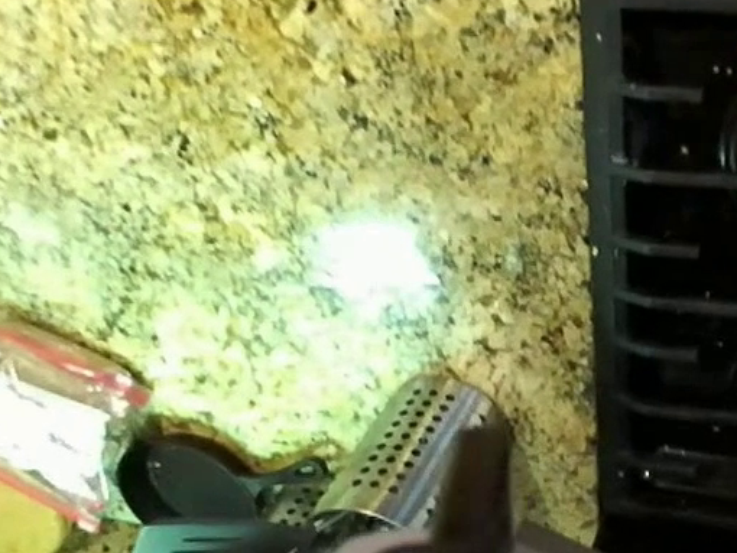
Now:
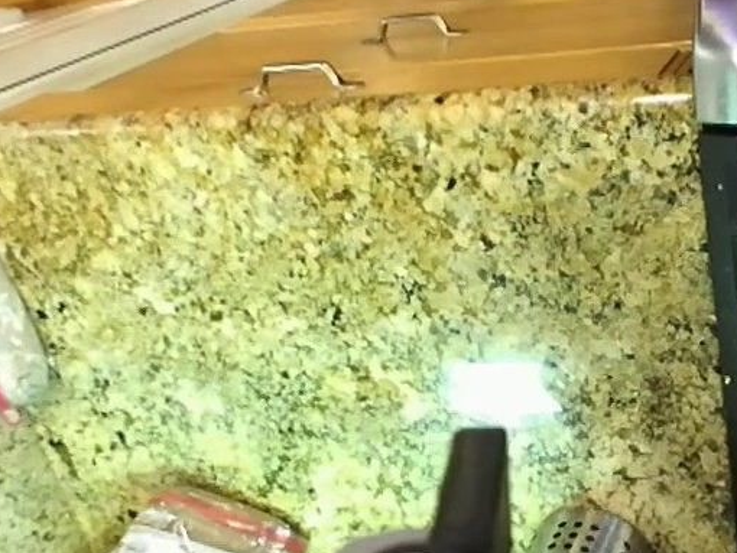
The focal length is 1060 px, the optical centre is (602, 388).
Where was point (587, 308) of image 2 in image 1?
[453, 161]
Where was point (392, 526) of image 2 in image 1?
[240, 381]
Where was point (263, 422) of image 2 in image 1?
[103, 258]
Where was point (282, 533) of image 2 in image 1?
[123, 381]
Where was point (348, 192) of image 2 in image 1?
[198, 5]
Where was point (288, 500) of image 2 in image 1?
[130, 346]
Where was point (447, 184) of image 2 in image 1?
[306, 6]
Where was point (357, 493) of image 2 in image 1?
[204, 343]
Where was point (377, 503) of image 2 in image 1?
[226, 356]
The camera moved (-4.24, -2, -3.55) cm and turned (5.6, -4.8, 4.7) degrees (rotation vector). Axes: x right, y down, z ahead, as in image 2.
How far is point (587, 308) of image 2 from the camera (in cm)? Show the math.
Same point in image 1: (453, 161)
Lens distortion: small
With the camera's turn undone = (453, 161) rotated by (-5.6, 4.8, -4.7) degrees = (531, 278)
Parallax in x = 531 - 587 = -56 px
Pixels from centre = 531 - 602 = -71 px
Depth = (focal length × move right - pixels from centre × move ahead) / parallax = (1060 × (-4.24) - (-71) × (-3.55)) / (-56) = (-4494.4 - 252.05) / (-56) = -4746.45 / (-56) = 84.8 cm
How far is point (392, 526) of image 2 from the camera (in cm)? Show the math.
Same point in image 1: (240, 381)
Lens distortion: small
With the camera's turn undone = (240, 381) rotated by (-5.6, 4.8, -4.7) degrees = (340, 509)
Parallax in x = 340 - 392 = -52 px
Pixels from centre = 340 - 602 = -262 px
Depth = (focal length × move right - pixels from centre × move ahead) / parallax = (1060 × (-4.24) - (-262) × (-3.55)) / (-52) = (-4494.4 - 930.1) / (-52) = -5424.5 / (-52) = 104.3 cm
